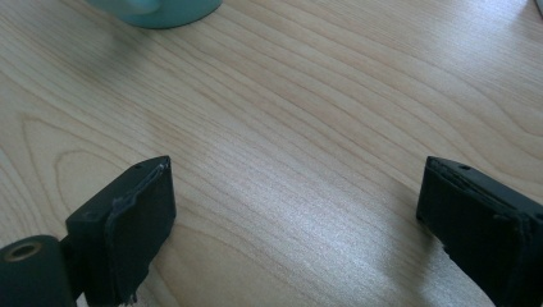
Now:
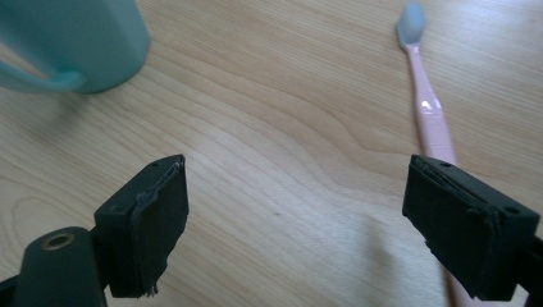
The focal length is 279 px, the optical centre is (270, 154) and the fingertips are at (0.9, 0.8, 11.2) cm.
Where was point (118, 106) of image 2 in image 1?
[193, 48]
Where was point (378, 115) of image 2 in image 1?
[535, 94]
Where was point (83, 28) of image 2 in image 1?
out of view
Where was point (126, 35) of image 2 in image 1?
out of view
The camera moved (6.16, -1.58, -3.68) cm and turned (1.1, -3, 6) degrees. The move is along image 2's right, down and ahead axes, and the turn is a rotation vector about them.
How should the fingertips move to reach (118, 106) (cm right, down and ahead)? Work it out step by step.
Match in image 1: (193, 48)
Lens distortion: small
Corrected for the turn = (193, 48) rotated by (-1.1, 3, -6) degrees = (199, 63)
Disparity in x = 199 - 118 = 81 px
Pixels from centre = 199 - 270 = -71 px
Depth = (focal length * move right - pixels from centre * move ahead) / disparity = (279 * 6.16 - (-71) * (-3.68)) / 81 = (1718.64 - 261.28) / 81 = 1457.36 / 81 = 18.0 cm
Right of the camera = (x - centre x) * depth / focal length = (118 - 270) * 18.0 / 279 = -9.8 cm
Down from the camera = (y - centre y) * depth / focal length = (106 - 154) * 18.0 / 279 = -3.1 cm
From the fingertips = (right, down, depth) - fingertips = (-9.8, -3.1, 18.0) - (0.9, 0.8, 11.2) = (-10.7, -3.9, 6.8) cm
Is that point where the fingertips would close? no
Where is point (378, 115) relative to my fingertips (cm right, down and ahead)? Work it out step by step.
Match in image 1: (535, 94)
Lens distortion: small
Corrected for the turn = (535, 94) rotated by (-1.1, 3, -6) degrees = (555, 67)
Disparity in x = 555 - 378 = 177 px
Pixels from centre = 555 - 270 = 285 px
Depth = (focal length * move right - pixels from centre * move ahead) / disparity = (279 * 6.16 - 285 * (-3.68)) / 177 = (1718.64 - (-1048.8)) / 177 = 2767.44 / 177 = 15.6 cm
Right of the camera = (x - centre x) * depth / focal length = (378 - 270) * 15.6 / 279 = 6.0 cm
Down from the camera = (y - centre y) * depth / focal length = (115 - 154) * 15.6 / 279 = -2.2 cm
From the fingertips = (right, down, depth) - fingertips = (6.0, -2.2, 15.6) - (0.9, 0.8, 11.2) = (5.1, -3.0, 4.4) cm
Is that point where the fingertips would close? no
